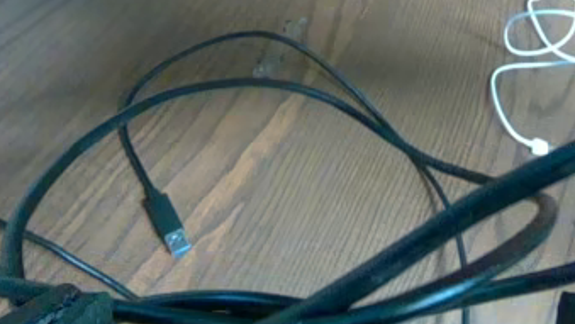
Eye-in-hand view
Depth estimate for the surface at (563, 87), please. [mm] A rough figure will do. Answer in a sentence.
From where the picture was taken, the surface at (563, 87) is about 539 mm away.

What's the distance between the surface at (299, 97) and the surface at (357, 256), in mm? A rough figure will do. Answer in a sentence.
Measured in 3D, the distance from the surface at (299, 97) to the surface at (357, 256) is 134 mm.

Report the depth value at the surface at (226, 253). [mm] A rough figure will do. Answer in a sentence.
The distance from the camera to the surface at (226, 253) is 372 mm.

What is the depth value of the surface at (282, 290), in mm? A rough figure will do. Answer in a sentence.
The surface at (282, 290) lies at roughly 371 mm from the camera.

